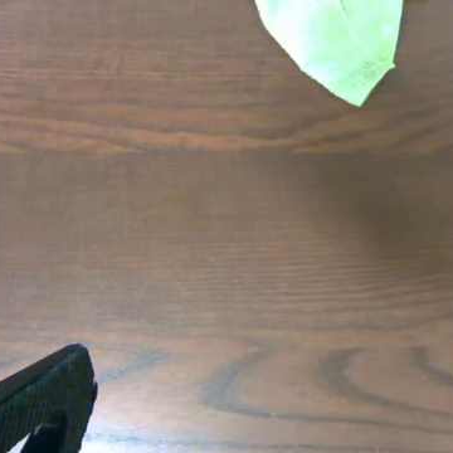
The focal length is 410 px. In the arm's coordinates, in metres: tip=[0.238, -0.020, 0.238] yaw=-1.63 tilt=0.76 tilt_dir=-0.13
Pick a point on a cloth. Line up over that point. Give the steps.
Cloth: at (334, 33)
Where the gripper would land: (264, 366)
Gap right in the picture ≈ 0.061 m
Gap up in the picture ≈ 0.312 m
Picture right, in the arm's axes = (cos(yaw), sin(yaw)) = (cos(-1.63), sin(-1.63)) = (-0.059, -0.998)
Picture up, in the arm's axes = (-sin(yaw), cos(yaw)) = (0.998, -0.059)
Move = gap right × picture right + gap up × picture up = 0.061 × (-0.059, -0.998) + 0.312 × (0.998, -0.059) = (0.308, -0.079) m
New position = tip + move = (0.238, -0.020) + (0.308, -0.079) = (0.546, -0.099) m
Distance to move = √(0.308² + (-0.079)²) = 0.318 m
Lined up to begin with (within 0.02 m)? 0.318 ≥ 0.02, so no
